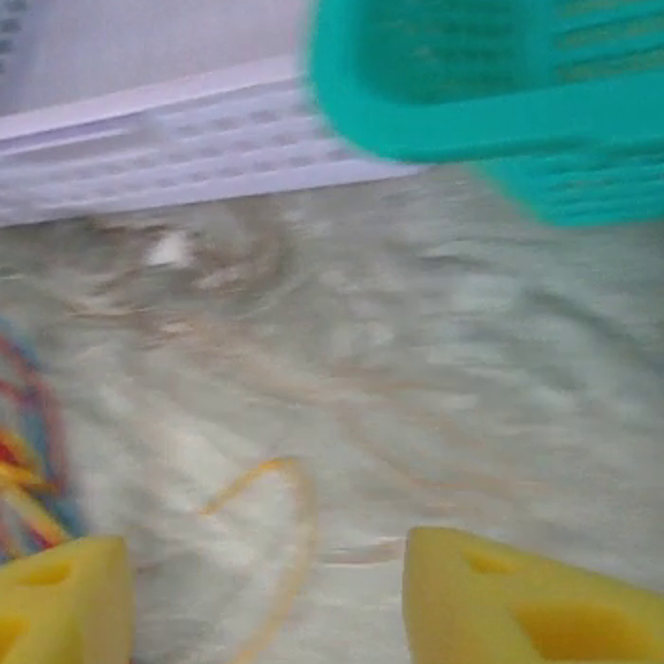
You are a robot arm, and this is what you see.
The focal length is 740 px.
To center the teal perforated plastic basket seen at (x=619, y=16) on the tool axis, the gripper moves 127 mm right and 48 mm up.
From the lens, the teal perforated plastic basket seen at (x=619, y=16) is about 260 mm away.
